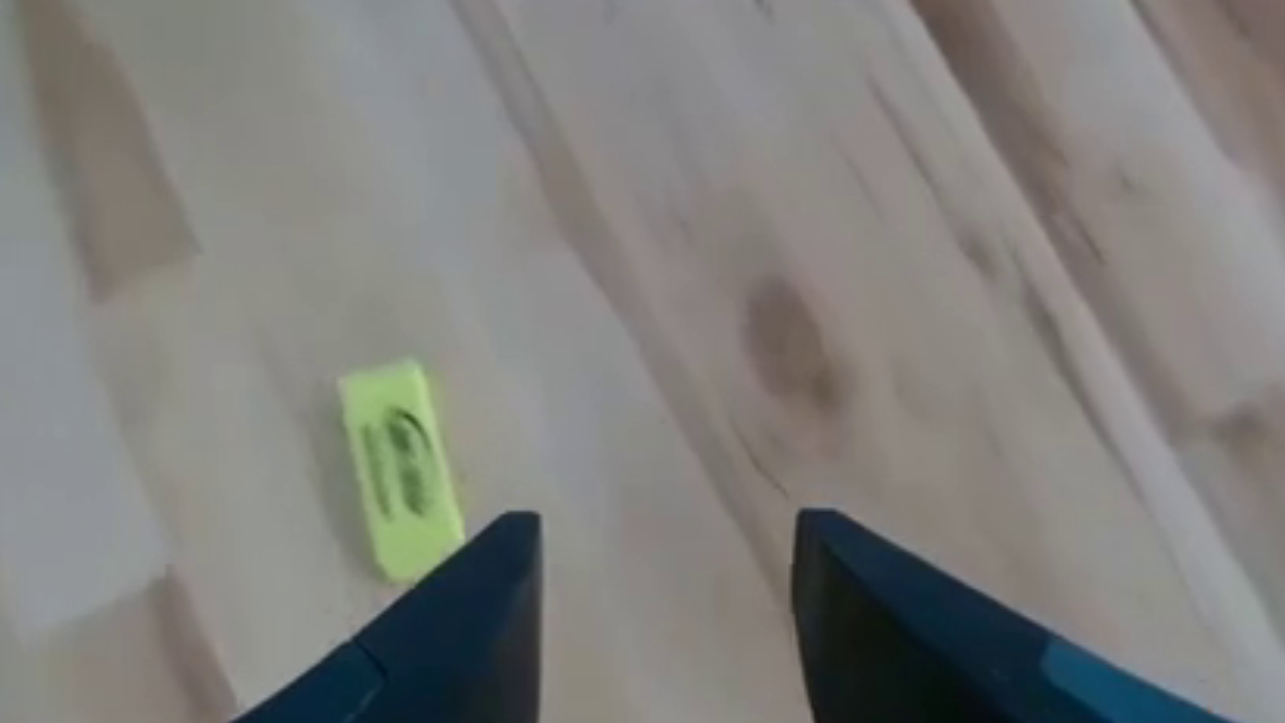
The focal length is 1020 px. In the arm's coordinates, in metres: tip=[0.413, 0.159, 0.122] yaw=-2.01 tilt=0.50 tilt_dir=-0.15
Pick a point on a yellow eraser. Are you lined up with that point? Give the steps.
Yellow eraser: pixel (397, 469)
Going straight down, the gripper lands at: (713, 525)
Gap right in the picture ≈ -0.073 m
Gap up in the picture ≈ 0.012 m
Picture right, in the arm's axes = (cos(yaw), sin(yaw)) = (cos(-2.01), sin(-2.01)) = (-0.425, -0.905)
Picture up, in the arm's axes = (-sin(yaw), cos(yaw)) = (0.905, -0.425)
Move = gap right · picture right + gap up · picture up = -0.073 · (-0.425, -0.905) + 0.012 · (0.905, -0.425) = (0.042, 0.061) m
New position = tip + move = (0.413, 0.159) + (0.042, 0.061) = (0.455, 0.220) m
Distance to move = √(0.042² + 0.061²) = 0.074 m
Lined up (within 0.02 m)? 0.074 ≥ 0.02, so no
